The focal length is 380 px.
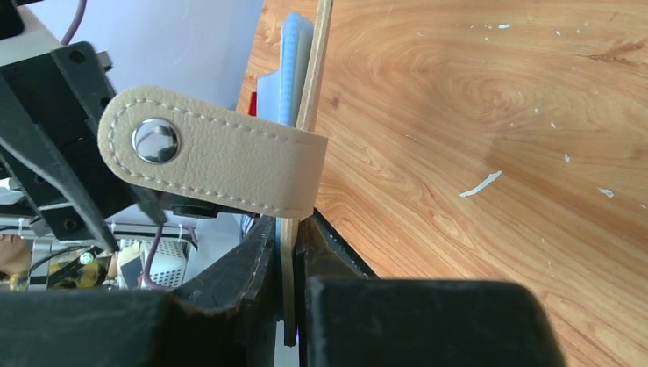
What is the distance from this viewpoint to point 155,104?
0.084 meters

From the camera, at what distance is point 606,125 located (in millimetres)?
197

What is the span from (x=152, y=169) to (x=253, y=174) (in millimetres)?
24

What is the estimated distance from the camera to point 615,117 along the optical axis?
194 mm

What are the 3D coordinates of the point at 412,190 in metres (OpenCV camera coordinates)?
(0.071, 0.005, 0.305)

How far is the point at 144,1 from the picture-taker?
2.046ft

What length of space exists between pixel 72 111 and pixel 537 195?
271mm

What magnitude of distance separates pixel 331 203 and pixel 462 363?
372 mm

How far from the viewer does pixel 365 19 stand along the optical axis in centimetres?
38.9

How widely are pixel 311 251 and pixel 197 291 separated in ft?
0.120

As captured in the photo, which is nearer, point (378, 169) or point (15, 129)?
point (15, 129)

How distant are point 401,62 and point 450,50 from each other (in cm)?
5.4

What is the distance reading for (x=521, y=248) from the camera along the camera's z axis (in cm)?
22.6

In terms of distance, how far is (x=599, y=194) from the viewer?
0.196 meters

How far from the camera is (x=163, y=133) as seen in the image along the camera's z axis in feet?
0.278

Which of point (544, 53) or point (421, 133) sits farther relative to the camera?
point (421, 133)

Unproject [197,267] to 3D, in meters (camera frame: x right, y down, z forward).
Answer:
(-0.280, 0.185, 0.823)

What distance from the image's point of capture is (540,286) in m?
0.215

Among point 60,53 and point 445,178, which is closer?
point 60,53

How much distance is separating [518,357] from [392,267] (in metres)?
0.292

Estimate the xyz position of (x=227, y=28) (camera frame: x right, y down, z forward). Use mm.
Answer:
(-184, -294, 699)

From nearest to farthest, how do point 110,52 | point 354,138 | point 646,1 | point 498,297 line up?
point 498,297, point 646,1, point 354,138, point 110,52

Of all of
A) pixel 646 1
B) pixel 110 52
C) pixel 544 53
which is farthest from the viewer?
pixel 110 52
